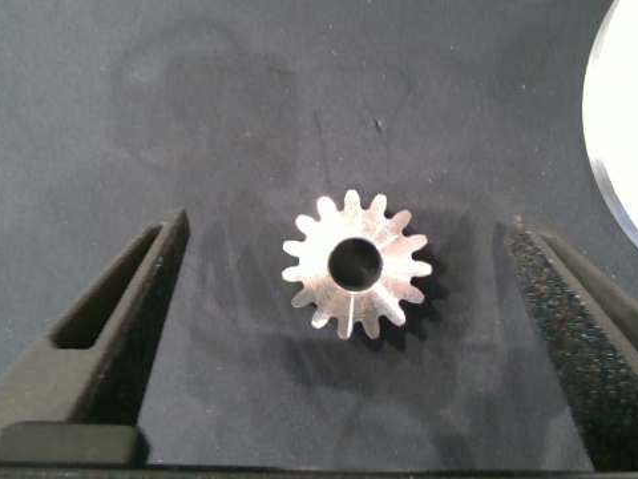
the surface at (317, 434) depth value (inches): 5.9
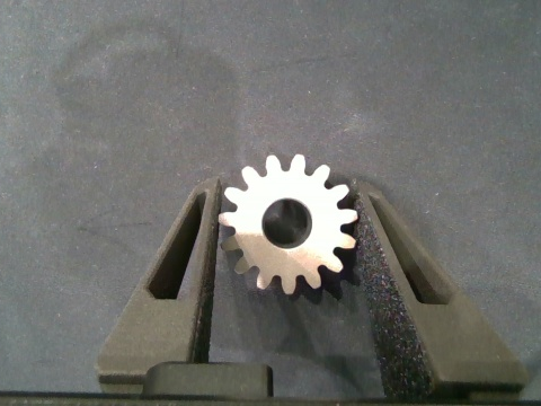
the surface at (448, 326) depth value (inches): 2.9
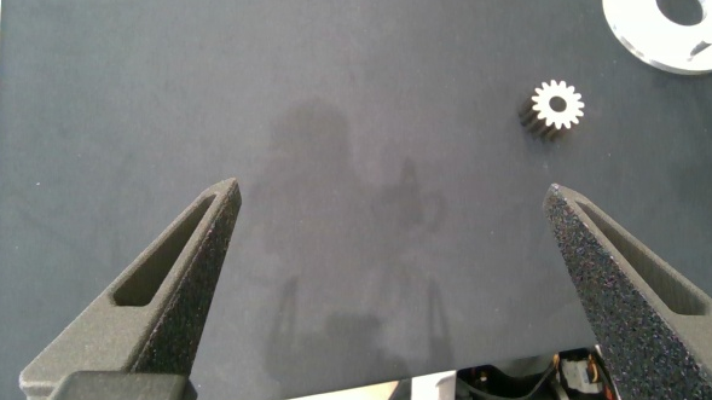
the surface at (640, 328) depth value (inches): 3.2
